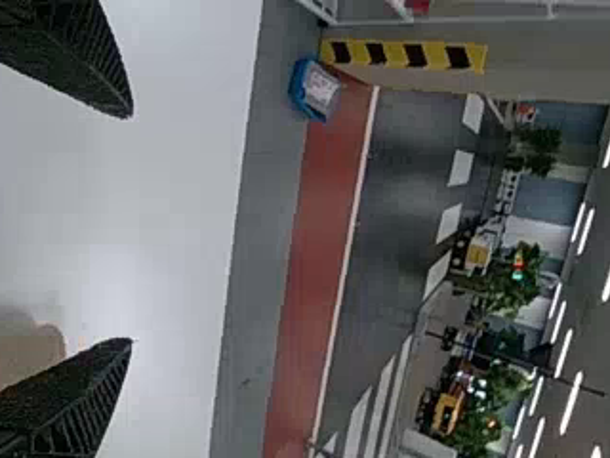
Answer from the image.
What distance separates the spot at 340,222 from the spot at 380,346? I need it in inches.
Approximately 96.4 in.
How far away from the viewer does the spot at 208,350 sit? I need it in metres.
Approximately 0.490 m.
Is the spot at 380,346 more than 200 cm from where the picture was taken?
Yep.
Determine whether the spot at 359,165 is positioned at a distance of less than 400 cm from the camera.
Yep.
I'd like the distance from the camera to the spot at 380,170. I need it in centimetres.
Approximately 342.7 cm.
